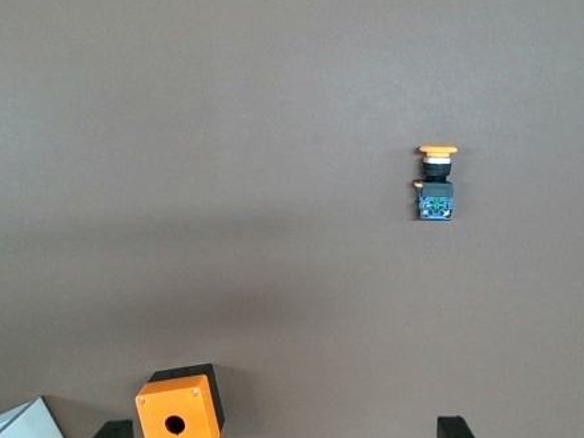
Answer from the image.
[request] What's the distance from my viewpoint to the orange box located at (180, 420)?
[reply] 56.3 cm
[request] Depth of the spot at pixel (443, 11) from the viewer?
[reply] 53.4 cm
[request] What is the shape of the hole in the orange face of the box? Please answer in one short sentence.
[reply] The hole is roughly round.
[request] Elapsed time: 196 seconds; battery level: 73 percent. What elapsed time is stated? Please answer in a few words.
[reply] 196 seconds
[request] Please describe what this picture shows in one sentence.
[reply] The picture shows a plain grey surface with a push-button component at the right, an orange and black box with a hole in it near the bottom, a partly visible pale object in the lower-left corner, and dark gripper tips at the bottom edge.
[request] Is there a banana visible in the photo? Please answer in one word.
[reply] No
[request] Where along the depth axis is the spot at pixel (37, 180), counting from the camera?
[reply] 58.9 cm
